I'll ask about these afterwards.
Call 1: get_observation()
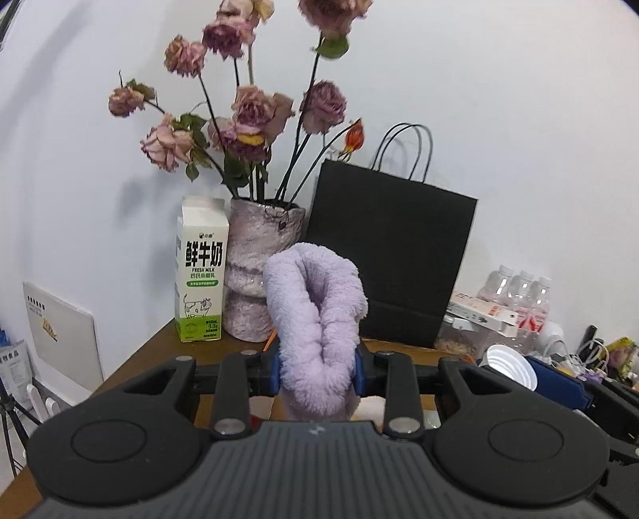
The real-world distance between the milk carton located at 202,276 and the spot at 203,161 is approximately 175 millimetres.
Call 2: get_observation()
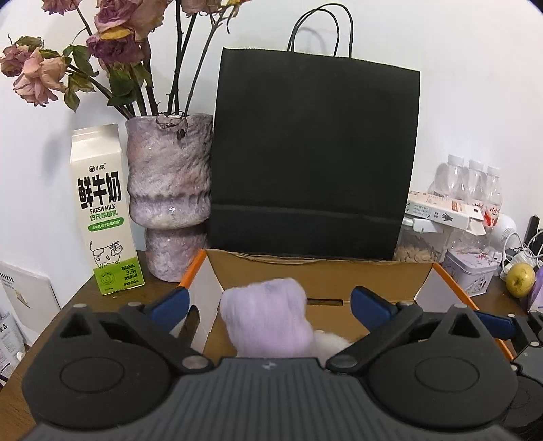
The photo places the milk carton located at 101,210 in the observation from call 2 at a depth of 275 millimetres.
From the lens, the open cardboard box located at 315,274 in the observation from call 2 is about 324 millimetres away.
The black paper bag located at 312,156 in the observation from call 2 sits 293 millimetres from the camera.
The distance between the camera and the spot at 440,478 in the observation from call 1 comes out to 42 millimetres.
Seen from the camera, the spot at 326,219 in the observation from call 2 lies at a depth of 319 millimetres.
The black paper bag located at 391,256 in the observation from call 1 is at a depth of 455 millimetres.
